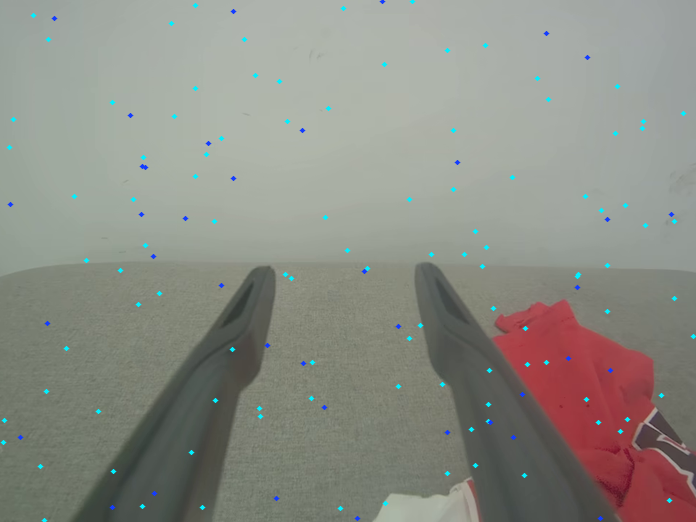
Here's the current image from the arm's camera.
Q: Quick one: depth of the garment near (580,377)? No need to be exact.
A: Maybe 10 in.
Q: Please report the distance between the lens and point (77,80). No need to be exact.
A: 21 in, roughly.
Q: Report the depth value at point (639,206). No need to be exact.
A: Looks like 27 in.
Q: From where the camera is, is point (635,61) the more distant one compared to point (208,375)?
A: Yes
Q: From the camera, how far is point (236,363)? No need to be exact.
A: 3 in.
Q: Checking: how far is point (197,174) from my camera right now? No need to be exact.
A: Approximately 24 in.
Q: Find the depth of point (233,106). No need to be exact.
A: 22 in, roughly.
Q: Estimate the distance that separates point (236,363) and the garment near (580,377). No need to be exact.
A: approx 11 in
